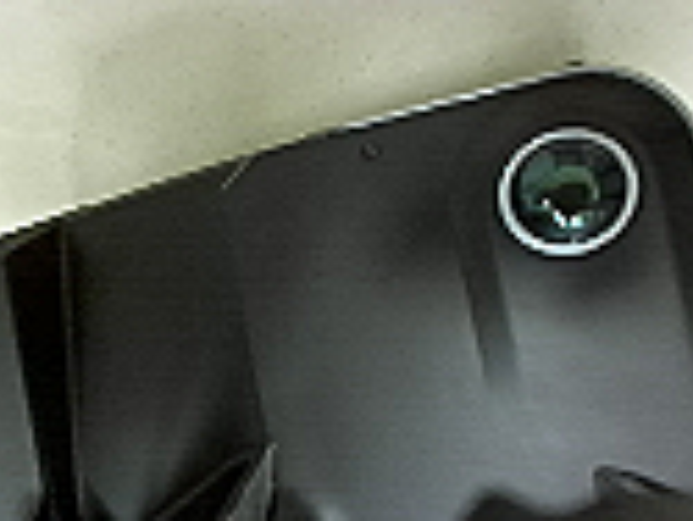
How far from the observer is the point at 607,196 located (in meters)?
0.200

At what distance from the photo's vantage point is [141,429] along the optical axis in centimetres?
35.3

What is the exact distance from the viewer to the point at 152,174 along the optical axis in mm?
625

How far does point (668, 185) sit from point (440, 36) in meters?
0.345

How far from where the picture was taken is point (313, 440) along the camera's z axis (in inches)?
10.37

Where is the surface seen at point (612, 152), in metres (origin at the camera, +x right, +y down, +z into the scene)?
(0.105, -0.043, 0.196)

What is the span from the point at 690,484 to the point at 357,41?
0.464 metres

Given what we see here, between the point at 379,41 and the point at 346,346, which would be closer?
the point at 346,346

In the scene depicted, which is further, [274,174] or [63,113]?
[63,113]

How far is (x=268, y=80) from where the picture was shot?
0.555 metres

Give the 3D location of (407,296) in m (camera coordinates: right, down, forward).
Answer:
(0.030, 0.017, 0.242)

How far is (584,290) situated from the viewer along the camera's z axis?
0.702ft

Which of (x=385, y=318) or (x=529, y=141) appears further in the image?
(x=385, y=318)

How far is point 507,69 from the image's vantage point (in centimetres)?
47.0

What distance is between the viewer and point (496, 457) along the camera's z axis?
234mm

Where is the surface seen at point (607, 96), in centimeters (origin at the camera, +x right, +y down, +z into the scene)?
(10.7, -6.8, 20.5)

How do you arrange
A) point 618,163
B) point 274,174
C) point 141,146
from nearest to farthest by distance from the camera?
point 618,163, point 274,174, point 141,146

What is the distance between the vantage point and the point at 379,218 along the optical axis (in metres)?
0.244

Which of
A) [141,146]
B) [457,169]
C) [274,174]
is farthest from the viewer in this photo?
[141,146]

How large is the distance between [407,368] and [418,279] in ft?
0.145

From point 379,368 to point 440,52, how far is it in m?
0.360

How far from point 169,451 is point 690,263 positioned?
32.4 cm

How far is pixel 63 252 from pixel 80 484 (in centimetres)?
17.4
